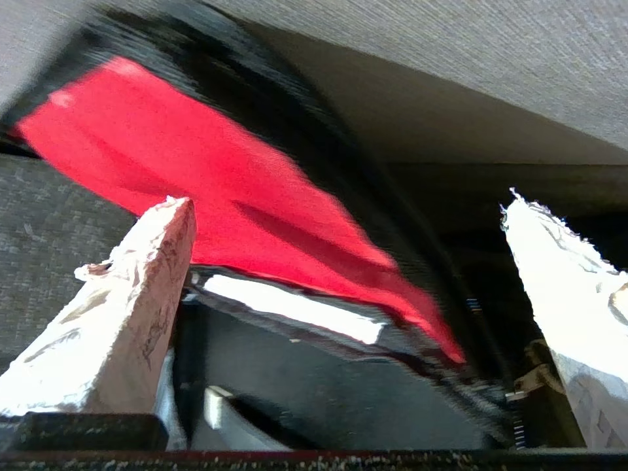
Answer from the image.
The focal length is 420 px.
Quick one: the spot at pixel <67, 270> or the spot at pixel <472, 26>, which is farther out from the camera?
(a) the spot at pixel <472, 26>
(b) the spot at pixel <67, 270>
(b)
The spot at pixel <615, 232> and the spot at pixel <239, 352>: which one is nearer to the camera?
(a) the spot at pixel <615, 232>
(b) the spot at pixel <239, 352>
(a)
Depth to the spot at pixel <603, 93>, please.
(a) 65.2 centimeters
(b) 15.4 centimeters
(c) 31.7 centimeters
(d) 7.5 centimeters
(b)
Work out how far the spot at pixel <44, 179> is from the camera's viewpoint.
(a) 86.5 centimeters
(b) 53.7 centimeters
(b)
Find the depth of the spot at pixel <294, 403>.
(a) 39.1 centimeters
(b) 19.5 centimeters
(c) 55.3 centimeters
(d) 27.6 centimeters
(d)
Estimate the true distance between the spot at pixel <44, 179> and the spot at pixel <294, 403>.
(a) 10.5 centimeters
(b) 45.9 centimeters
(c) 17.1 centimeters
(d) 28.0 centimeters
(b)
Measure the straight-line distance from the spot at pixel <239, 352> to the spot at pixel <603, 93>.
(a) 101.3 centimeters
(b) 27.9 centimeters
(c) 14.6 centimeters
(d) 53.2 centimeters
(b)
